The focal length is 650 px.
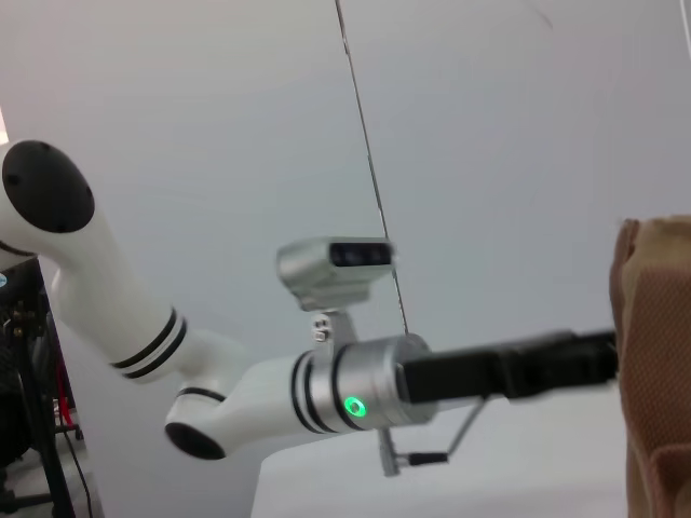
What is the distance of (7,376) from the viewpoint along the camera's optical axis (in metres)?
1.68

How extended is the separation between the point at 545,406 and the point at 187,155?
1.657 ft

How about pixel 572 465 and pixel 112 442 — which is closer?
pixel 572 465

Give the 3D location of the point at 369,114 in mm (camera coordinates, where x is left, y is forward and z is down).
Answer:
(-20, 777, -173)

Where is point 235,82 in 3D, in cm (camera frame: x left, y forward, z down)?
(13.6, 76.4, -20.7)

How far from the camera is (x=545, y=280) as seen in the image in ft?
2.65

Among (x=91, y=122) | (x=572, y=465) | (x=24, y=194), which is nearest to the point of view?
(x=24, y=194)

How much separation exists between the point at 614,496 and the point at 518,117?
17.53 inches

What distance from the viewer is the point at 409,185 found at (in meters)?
0.79

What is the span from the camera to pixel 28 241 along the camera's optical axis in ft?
1.45

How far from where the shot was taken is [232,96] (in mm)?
765

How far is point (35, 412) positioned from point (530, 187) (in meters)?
1.28

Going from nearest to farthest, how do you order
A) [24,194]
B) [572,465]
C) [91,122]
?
[24,194], [572,465], [91,122]

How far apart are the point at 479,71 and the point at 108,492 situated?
2.197ft

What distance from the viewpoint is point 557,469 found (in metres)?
0.60

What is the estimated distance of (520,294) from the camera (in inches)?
31.81

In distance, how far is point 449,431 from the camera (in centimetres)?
72.8

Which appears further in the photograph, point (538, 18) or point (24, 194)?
point (538, 18)

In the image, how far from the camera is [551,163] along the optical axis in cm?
79.7

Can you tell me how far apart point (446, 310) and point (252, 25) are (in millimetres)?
408

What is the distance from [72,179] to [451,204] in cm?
46.0

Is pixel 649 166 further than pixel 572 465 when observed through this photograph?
Yes

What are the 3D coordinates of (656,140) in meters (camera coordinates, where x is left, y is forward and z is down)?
(-0.370, 0.803, -0.146)
